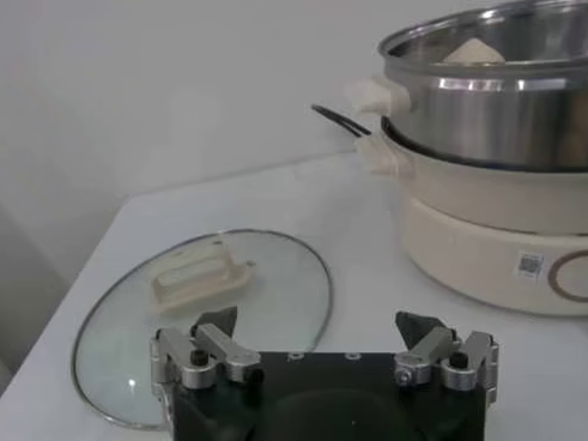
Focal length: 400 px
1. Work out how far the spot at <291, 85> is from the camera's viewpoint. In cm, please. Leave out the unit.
64.2
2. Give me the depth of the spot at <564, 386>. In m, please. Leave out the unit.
0.287
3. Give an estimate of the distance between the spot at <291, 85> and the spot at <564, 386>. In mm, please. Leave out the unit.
533
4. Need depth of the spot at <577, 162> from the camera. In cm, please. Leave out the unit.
25.6
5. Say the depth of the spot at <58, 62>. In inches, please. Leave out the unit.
23.5
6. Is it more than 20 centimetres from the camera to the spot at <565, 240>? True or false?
True
